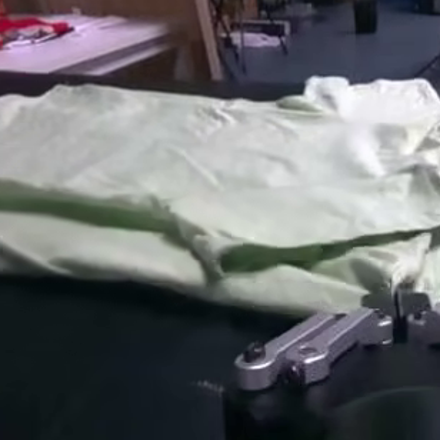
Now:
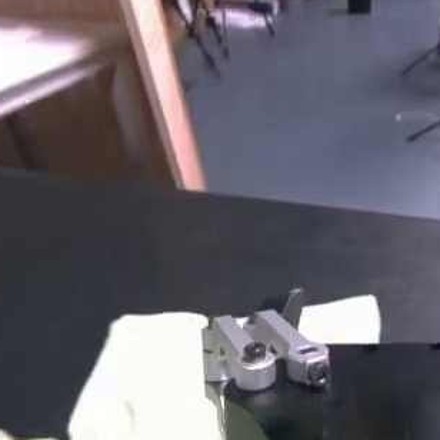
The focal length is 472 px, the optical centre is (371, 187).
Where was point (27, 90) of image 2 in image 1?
[124, 56]
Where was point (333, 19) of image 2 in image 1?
[341, 39]
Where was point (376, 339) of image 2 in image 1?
[409, 124]
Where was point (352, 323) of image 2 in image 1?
[394, 119]
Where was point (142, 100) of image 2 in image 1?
[197, 78]
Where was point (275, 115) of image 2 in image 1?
hidden
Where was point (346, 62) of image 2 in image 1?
[355, 73]
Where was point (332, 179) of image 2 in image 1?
hidden
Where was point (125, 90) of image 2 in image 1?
[184, 69]
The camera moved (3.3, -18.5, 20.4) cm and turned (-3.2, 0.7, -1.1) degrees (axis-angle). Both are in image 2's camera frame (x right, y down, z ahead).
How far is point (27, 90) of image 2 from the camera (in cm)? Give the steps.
Same point in image 1: (124, 56)
Lens distortion: small
Without the rotation = (124, 56) rotated by (3.2, -0.7, 1.1) degrees = (115, 21)
Parallax in x = 115 − 27 = 88 px
Pixels from centre = 115 − 371 = -256 px
Depth = (focal length × move right − pixels from centre × move ahead) ÷ parallax = (472 × 3.3 − (-256) × 20.4) ÷ 88 = (1557.6 − (-5222.4)) ÷ 88 = 6780 ÷ 88 = 77.0 cm
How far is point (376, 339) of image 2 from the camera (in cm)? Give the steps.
Same point in image 1: (409, 124)
Lens distortion: small
Without the rotation = (409, 124) rotated by (3.2, -0.7, 1.1) degrees = (405, 98)
Parallax in y = 98 − 339 = -241 px
Pixels from centre = 98 − 187 = -89 px
Depth = (focal length × move down − pixels from centre × move ahead) ÷ parallax = (472 × (-18.5) − (-89) × 20.4) ÷ (-241) = (-8732 − (-1815.6)) ÷ (-241) = -6916.4 ÷ (-241) = 28.7 cm
